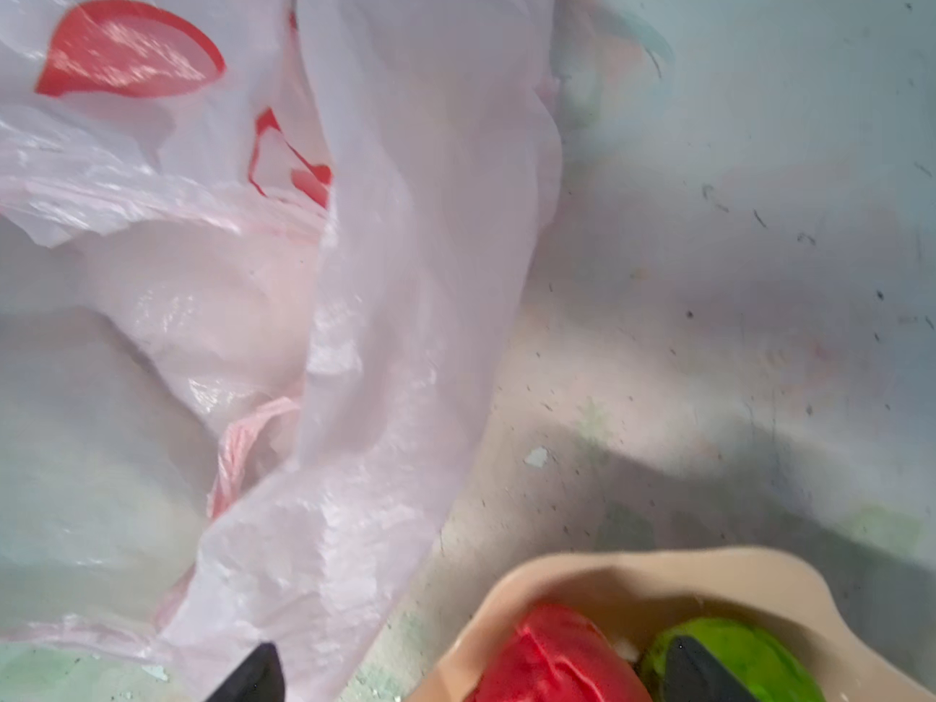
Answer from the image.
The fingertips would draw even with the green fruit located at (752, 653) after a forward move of 61 mm.
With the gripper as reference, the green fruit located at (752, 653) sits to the right.
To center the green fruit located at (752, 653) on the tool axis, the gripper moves 111 mm to the right and 83 mm down.
